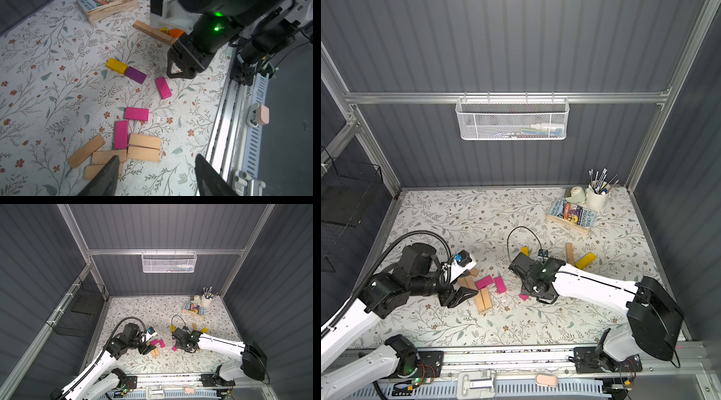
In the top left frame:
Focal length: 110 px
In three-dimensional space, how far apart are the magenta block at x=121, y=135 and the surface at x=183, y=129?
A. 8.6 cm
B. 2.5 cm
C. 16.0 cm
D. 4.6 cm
C
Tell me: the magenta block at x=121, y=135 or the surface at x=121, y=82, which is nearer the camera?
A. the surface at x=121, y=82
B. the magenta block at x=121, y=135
B
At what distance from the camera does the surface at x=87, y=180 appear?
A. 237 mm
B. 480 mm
A
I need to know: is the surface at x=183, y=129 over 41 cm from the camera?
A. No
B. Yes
A
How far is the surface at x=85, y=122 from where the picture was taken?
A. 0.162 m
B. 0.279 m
B
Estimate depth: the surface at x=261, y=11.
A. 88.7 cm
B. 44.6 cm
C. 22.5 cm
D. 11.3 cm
D
